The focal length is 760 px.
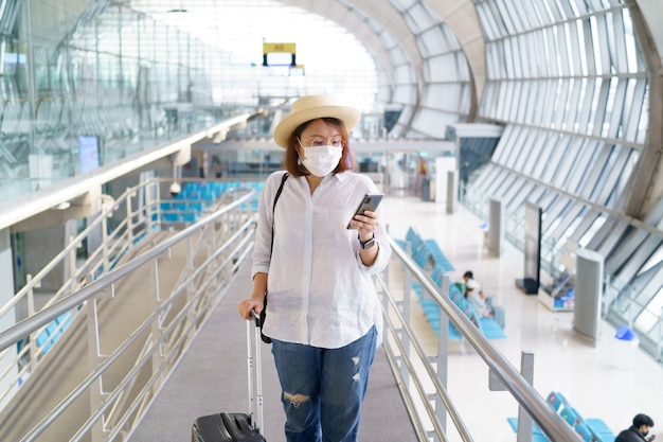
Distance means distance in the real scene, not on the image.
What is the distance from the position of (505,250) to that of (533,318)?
660 cm

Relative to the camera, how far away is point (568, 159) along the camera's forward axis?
2128 cm

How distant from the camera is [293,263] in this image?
295cm

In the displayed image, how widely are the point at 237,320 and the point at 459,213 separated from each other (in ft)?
68.2

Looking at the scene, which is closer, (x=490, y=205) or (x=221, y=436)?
(x=221, y=436)

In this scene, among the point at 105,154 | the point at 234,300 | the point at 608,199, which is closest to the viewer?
the point at 234,300

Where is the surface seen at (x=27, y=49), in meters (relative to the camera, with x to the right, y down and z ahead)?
(-2.69, -1.51, 6.72)

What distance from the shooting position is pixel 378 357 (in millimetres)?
5660

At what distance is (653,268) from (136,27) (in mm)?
10781

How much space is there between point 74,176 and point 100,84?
5.23ft

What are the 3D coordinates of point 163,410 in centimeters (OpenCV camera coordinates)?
(-100, 113, 452)

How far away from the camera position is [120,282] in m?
9.15

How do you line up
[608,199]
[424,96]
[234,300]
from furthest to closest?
1. [424,96]
2. [608,199]
3. [234,300]

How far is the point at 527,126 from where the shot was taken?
26312mm

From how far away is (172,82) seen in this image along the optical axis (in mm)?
14758

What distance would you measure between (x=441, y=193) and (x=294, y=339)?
2718cm

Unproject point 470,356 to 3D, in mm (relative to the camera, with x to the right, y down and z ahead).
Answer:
(2200, 2142, 12023)

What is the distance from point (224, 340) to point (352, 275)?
11.4 ft

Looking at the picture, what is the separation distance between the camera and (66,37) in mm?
7883

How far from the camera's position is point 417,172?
110 ft

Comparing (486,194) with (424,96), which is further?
(424,96)

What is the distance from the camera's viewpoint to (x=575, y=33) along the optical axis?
69.5ft
